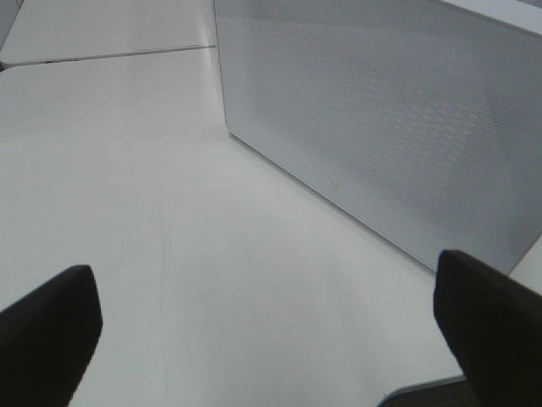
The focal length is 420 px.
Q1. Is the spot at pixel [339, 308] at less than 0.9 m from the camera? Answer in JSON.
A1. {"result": true}

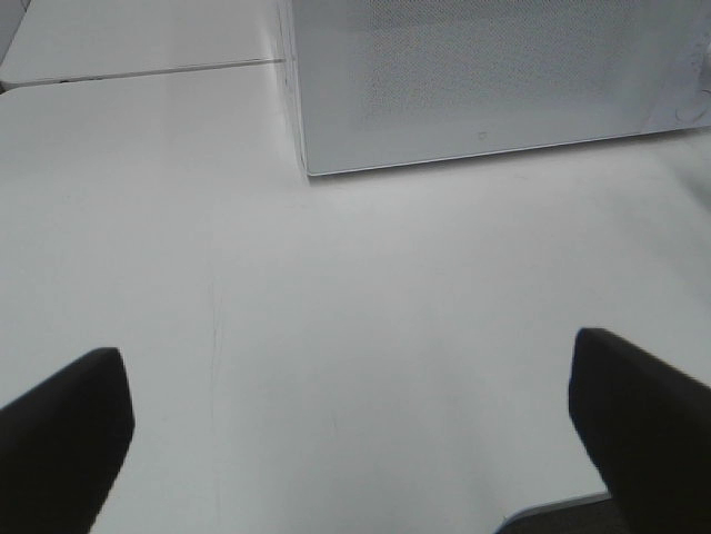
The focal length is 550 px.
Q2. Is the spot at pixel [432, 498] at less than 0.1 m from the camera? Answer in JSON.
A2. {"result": false}

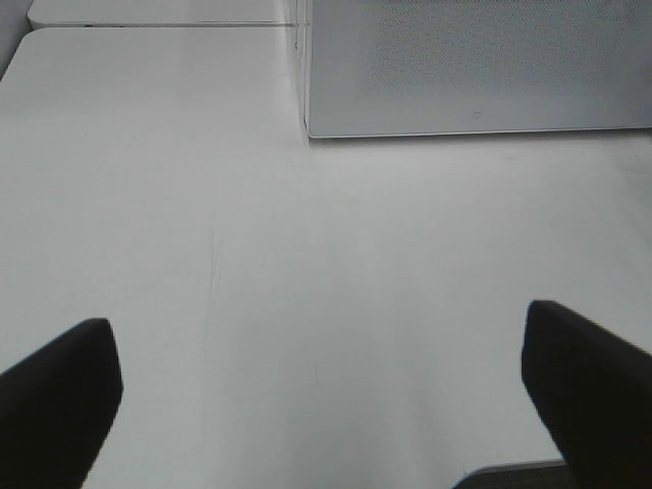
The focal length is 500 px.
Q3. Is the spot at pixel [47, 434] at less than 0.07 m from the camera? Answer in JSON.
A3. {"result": false}

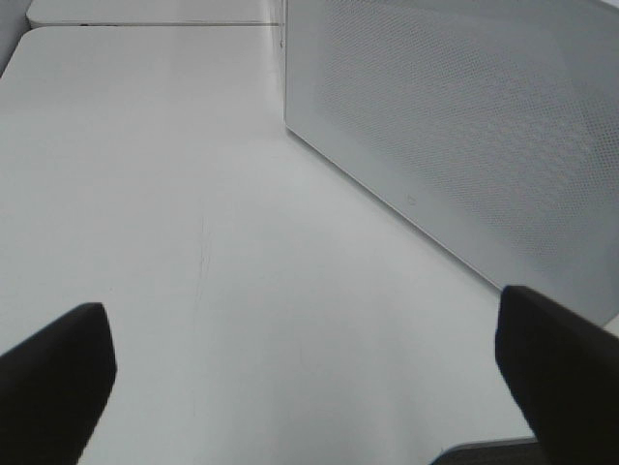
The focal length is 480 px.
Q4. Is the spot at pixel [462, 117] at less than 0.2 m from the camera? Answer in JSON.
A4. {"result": false}

